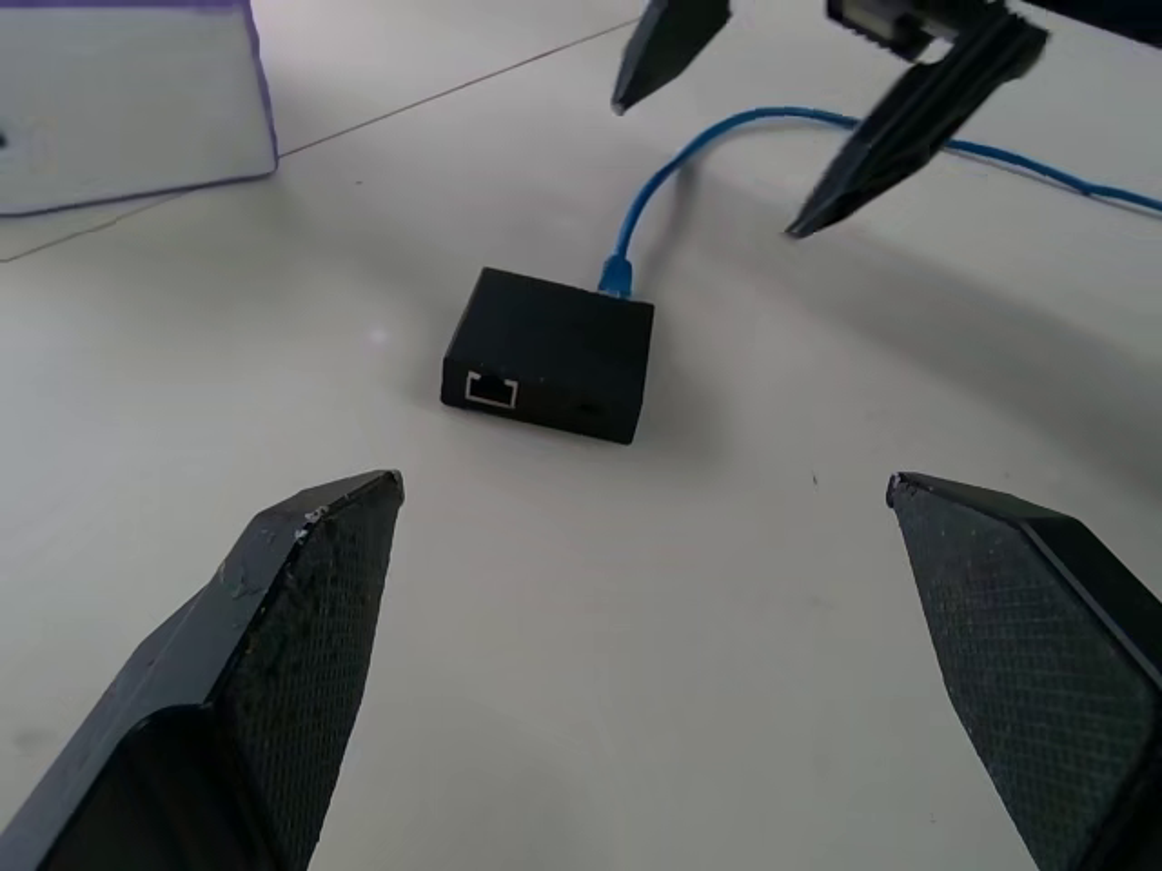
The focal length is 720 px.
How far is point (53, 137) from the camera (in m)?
0.228
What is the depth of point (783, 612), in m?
0.176
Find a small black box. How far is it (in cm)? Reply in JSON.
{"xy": [541, 352], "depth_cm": 21.1}
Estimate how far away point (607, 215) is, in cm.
28.7
